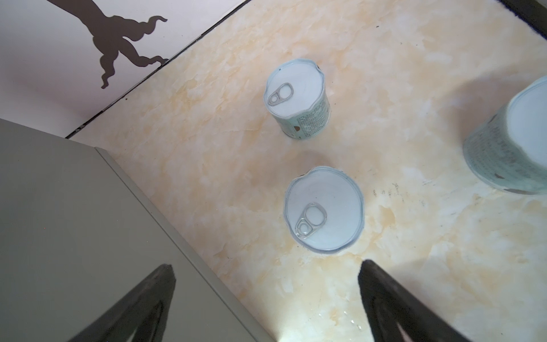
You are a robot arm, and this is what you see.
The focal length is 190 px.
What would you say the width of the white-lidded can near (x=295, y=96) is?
I'd estimate 7.0 cm.

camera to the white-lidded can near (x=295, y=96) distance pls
Close to 22.1 cm.

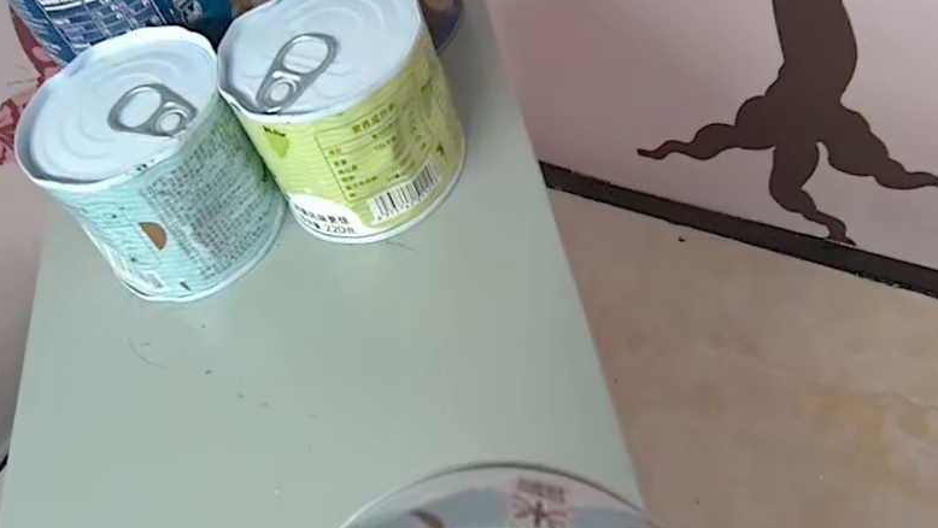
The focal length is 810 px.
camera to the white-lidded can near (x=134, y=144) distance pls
Close to 27.2 cm.

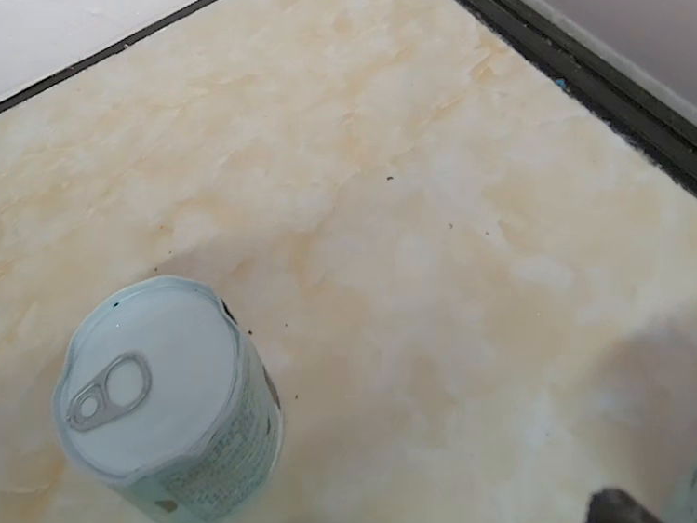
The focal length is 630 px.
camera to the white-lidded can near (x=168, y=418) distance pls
Close to 22.0 cm.

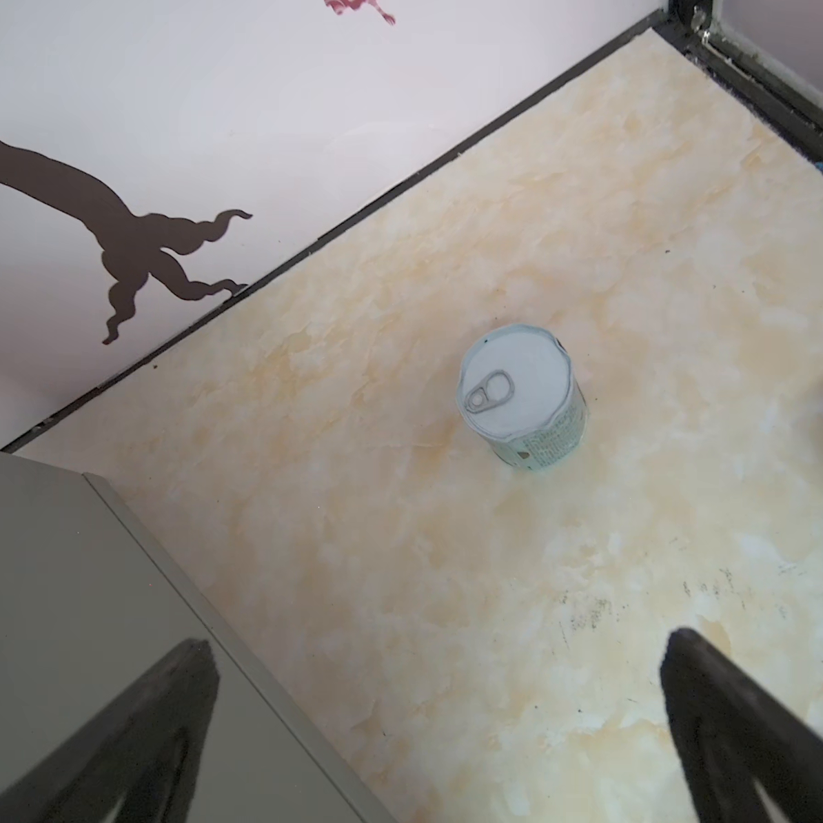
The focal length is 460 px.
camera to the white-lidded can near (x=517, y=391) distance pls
Close to 28.2 cm.

